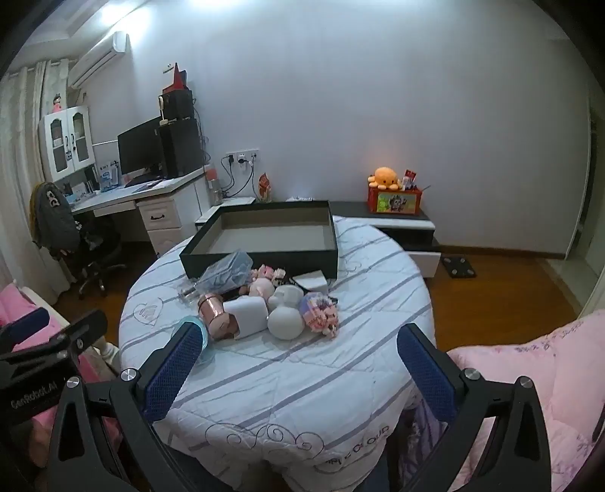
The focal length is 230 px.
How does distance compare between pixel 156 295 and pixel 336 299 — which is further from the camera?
pixel 156 295

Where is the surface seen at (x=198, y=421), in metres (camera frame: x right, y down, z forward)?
(-0.110, 0.177, 0.194)

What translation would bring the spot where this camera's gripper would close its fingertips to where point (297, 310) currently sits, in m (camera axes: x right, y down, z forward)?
(-0.002, 0.028, 0.163)

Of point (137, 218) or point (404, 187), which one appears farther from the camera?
point (137, 218)

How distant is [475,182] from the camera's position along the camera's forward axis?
130.4 cm

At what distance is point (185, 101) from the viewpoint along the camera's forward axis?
3.659 feet

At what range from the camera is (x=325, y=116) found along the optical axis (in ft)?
4.17

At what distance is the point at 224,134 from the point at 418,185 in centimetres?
139.5

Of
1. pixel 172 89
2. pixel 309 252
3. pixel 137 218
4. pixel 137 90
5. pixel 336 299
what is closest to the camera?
pixel 336 299

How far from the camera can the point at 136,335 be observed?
0.29 m

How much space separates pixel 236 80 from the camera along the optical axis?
1.17m

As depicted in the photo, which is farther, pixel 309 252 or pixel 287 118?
pixel 287 118

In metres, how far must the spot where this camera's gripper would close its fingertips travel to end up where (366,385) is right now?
0.16

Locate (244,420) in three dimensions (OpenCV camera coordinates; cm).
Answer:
(-5.5, 16.7, 19.6)

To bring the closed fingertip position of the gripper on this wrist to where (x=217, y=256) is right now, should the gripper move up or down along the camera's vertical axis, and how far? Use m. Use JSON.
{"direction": "up", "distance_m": 0.042}

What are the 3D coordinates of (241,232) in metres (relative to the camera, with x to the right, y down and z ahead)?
(-0.138, -0.066, 0.556)

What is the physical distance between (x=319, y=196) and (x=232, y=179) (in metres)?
0.64

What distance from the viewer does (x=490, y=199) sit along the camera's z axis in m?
1.33

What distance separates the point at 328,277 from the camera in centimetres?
38.8

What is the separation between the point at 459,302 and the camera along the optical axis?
3.862 feet

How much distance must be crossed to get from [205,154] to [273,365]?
1652 millimetres

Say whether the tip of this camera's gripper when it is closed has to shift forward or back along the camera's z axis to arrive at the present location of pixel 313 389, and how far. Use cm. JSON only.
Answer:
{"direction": "forward", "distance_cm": 9.6}

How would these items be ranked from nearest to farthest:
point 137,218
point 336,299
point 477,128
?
point 336,299 < point 477,128 < point 137,218

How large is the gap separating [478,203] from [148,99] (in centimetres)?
273.1

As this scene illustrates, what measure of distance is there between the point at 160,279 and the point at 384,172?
1.27 metres

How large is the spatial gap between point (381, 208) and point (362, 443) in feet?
4.39

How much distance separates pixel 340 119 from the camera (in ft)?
4.15
